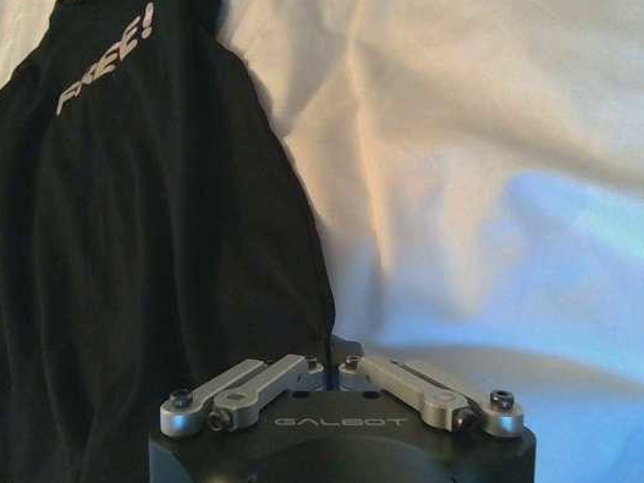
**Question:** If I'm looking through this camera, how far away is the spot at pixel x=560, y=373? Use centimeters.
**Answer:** ~19.8 cm

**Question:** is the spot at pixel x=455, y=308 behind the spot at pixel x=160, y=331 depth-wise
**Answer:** No

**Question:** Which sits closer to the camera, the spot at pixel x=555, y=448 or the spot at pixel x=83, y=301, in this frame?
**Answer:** The spot at pixel x=555, y=448

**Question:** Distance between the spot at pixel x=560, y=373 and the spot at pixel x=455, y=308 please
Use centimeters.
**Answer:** ~4.9 cm

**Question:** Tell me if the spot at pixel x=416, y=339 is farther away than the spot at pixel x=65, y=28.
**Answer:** No

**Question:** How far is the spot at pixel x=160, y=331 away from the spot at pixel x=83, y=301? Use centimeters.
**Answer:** ~10.8 cm

